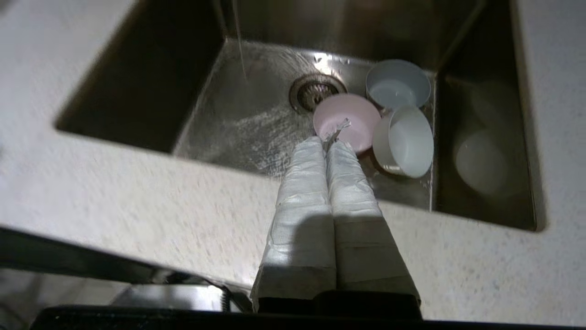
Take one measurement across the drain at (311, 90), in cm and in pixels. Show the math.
Physical size: about 10.7 cm
Opposite edges: (290, 103), (334, 78)
Apparent size = sqrt((334 - 290)^2 + (103 - 78)^2) = 51 px
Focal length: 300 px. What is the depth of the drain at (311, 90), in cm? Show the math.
Depth = focal length * physical size / apparent size = 300 * 10.7 / 51 = 62.9 cm
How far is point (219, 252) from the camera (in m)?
0.25
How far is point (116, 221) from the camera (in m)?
0.26
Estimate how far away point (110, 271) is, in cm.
78.2
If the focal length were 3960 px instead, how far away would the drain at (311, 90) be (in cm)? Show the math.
Depth = focal length * physical size / apparent size = 3960 * 10.7 / 51 = 830.8 cm
